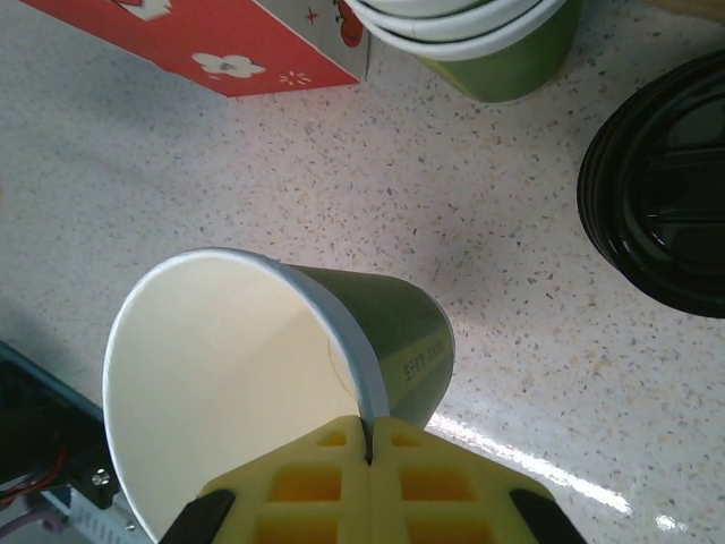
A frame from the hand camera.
**Question:** Tell me which of the point at (538, 96) and the paper cup seen at (284, 363) sits nearer to the lens.
**Answer:** the paper cup seen at (284, 363)

**Question:** I want to know how far the point at (202, 289) is from the camera. Use m. A rough figure will do.
**Answer:** approx. 0.13 metres

**Question:** From where the camera is, is the point at (218, 461) the more distant one compared to the point at (694, 17)?
**Answer:** nope

